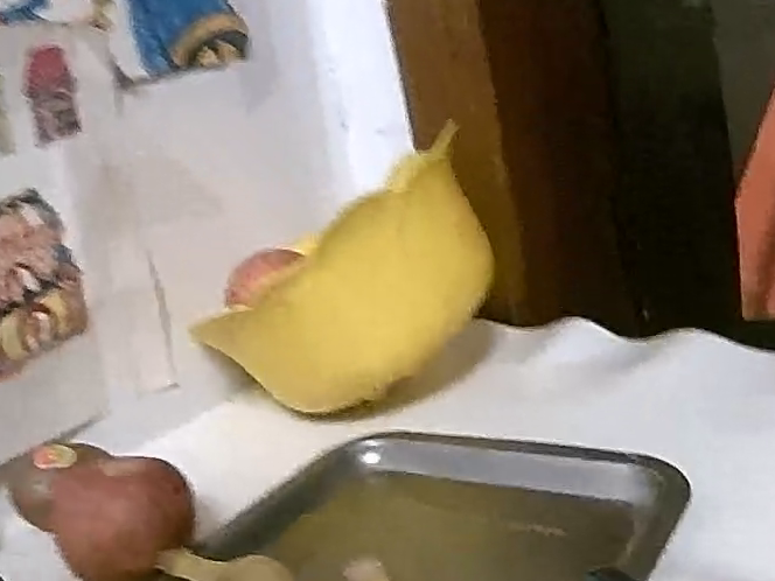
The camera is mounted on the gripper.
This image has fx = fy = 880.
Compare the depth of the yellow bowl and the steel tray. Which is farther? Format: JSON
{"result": "yellow bowl"}

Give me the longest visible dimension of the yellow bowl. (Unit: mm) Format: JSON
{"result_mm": 165}

